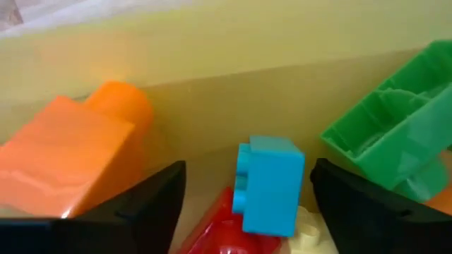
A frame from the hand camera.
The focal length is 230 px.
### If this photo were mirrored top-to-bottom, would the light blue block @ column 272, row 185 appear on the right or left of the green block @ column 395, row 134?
Left

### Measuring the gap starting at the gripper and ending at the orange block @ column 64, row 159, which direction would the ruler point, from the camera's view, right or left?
Left

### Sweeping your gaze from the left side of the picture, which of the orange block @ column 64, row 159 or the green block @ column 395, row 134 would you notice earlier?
The orange block

